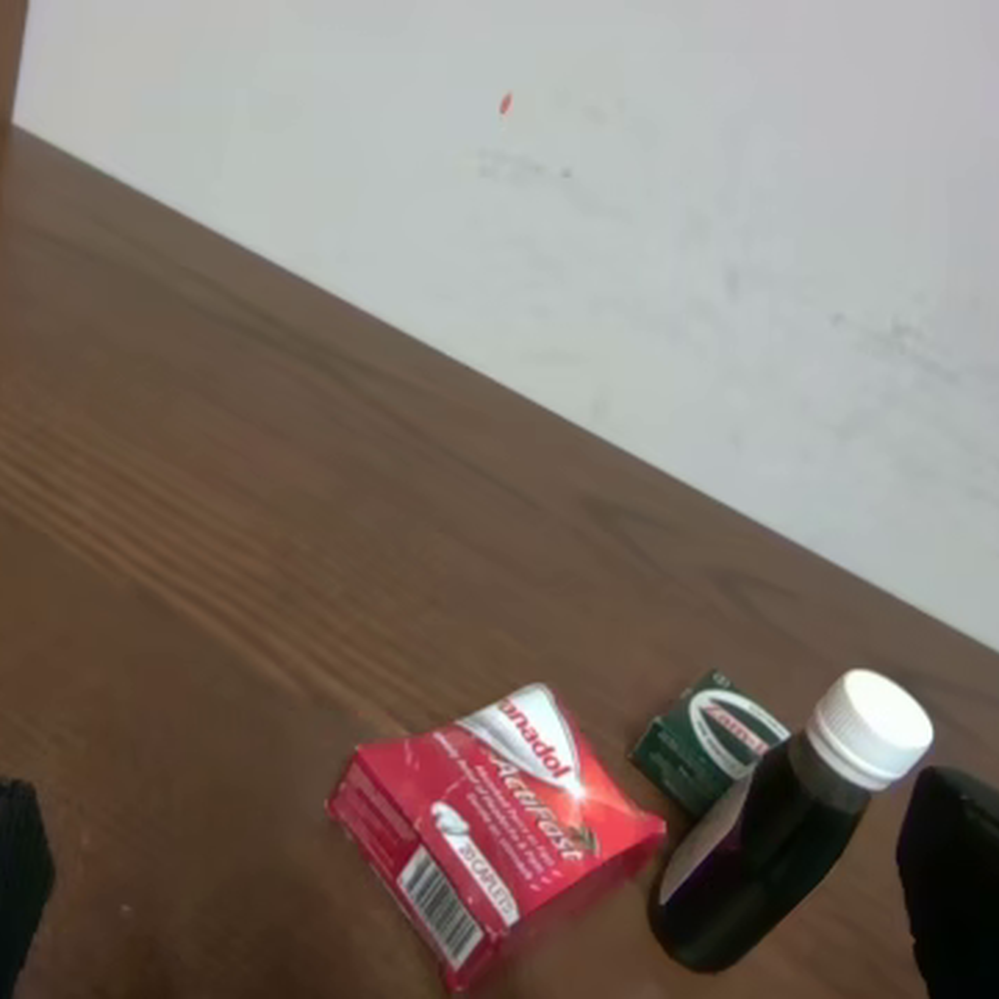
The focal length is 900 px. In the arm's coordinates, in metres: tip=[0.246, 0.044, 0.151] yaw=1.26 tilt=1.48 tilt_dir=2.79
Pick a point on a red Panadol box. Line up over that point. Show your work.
Red Panadol box: at (481, 806)
Going straight down, the gripper lands: below the picture
Gap right in the picture ≈ 0.065 m
Gap up in the picture ≈ 0.119 m
Picture right, in the arm's axes = (cos(yaw), sin(yaw)) = (cos(1.26), sin(1.26)) = (0.306, 0.952)
Picture up, in the arm's axes = (-sin(yaw), cos(yaw)) = (-0.952, 0.306)
Move = gap right * picture right + gap up * picture up = 0.065 * (0.306, 0.952) + 0.119 * (-0.952, 0.306) = (-0.093, 0.098) m
Goal = tip + move = (0.246, 0.044) + (-0.093, 0.098) = (0.153, 0.142) m
Distance to move = sqrt((-0.093)^2 + 0.098^2) = 0.135 m
Lined up before the move (within 0.02 m)? 0.135 >= 0.02, so no
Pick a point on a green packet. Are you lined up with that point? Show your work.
Green packet: at (714, 733)
Going straight down, the gripper lands: below the picture
Gap right in the picture ≈ 0.173 m
Gap up in the picture ≈ 0.195 m
Picture right, in the arm's axes = (cos(yaw), sin(yaw)) = (cos(1.26), sin(1.26)) = (0.306, 0.952)
Picture up, in the arm's axes = (-sin(yaw), cos(yaw)) = (-0.952, 0.306)
Move = gap right * picture right + gap up * picture up = 0.173 * (0.306, 0.952) + 0.195 * (-0.952, 0.306) = (-0.133, 0.224) m
Goal = tip + move = (0.246, 0.044) + (-0.133, 0.224) = (0.113, 0.268) m
Distance to move = sqrt((-0.133)^2 + 0.224^2) = 0.261 m
Lined up (within 0.02 m)? 0.261 >= 0.02, so no
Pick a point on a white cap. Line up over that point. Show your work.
White cap: at (869, 731)
Going straight down, the gripper lands: below the picture
Gap right in the picture ≈ 0.154 m
Gap up in the picture ≈ 0.120 m
Picture right, in the arm's axes = (cos(yaw), sin(yaw)) = (cos(1.26), sin(1.26)) = (0.306, 0.952)
Picture up, in the arm's axes = (-sin(yaw), cos(yaw)) = (-0.952, 0.306)
Move = gap right * picture right + gap up * picture up = 0.154 * (0.306, 0.952) + 0.120 * (-0.952, 0.306) = (-0.067, 0.183) m
Goal = tip + move = (0.246, 0.044) + (-0.067, 0.183) = (0.179, 0.227) m
Distance to move = sqrt((-0.067)^2 + 0.183^2) = 0.195 m
Lined up before the move (within 0.02 m)? 0.195 >= 0.02, so no
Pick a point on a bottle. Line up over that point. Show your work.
Bottle: at (764, 844)
Going straight down, the gripper lands: below the picture
Gap right in the picture ≈ 0.149 m
Gap up in the picture ≈ 0.114 m
Picture right, in the arm's axes = (cos(yaw), sin(yaw)) = (cos(1.26), sin(1.26)) = (0.306, 0.952)
Picture up, in the arm's axes = (-sin(yaw), cos(yaw)) = (-0.952, 0.306)
Move = gap right * picture right + gap up * picture up = 0.149 * (0.306, 0.952) + 0.114 * (-0.952, 0.306) = (-0.063, 0.177) m
Goal = tip + move = (0.246, 0.044) + (-0.063, 0.177) = (0.183, 0.221) m
Distance to move = sqrt((-0.063)^2 + 0.177^2) = 0.188 m
Lined up before the move (within 0.02 m)? 0.188 >= 0.02, so no
